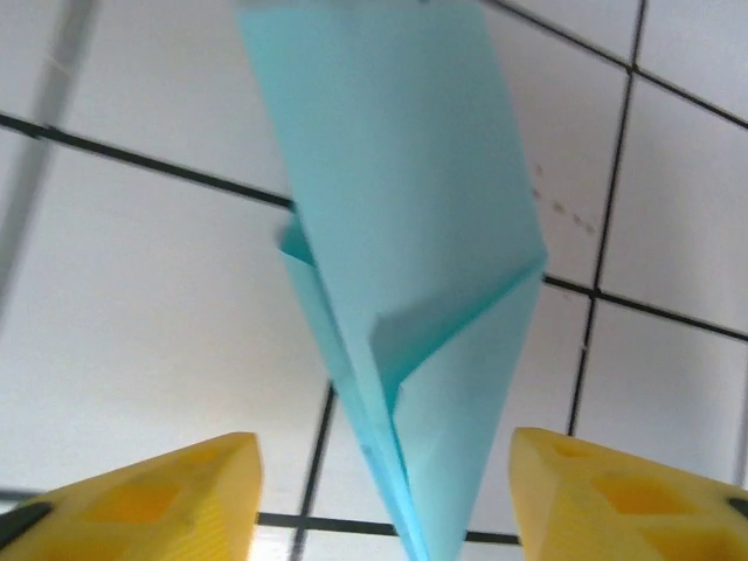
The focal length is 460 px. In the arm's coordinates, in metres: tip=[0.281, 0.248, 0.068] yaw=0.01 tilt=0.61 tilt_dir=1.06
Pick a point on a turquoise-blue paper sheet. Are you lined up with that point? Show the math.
Turquoise-blue paper sheet: at (414, 251)
Spot straight below the gripper: (319, 401)
Offset right in the image ≈ 0.034 m
Offset up in the image ≈ 0.051 m
Image right, in the arm's axes = (cos(yaw), sin(yaw)) = (cos(0.01), sin(0.01)) = (1.000, 0.010)
Image up, in the arm's axes = (-sin(yaw), cos(yaw)) = (-0.010, 1.000)
Move = offset right · image right + offset up · image up = 0.034 · (1.000, 0.010) + 0.051 · (-0.010, 1.000) = (0.033, 0.051) m
Goal = tip + move = (0.281, 0.248) + (0.033, 0.051) = (0.314, 0.299) m
Length of the move = √(0.033² + 0.051²) = 0.061 m
Lined up (within 0.02 m)? 0.061 ≥ 0.02, so no
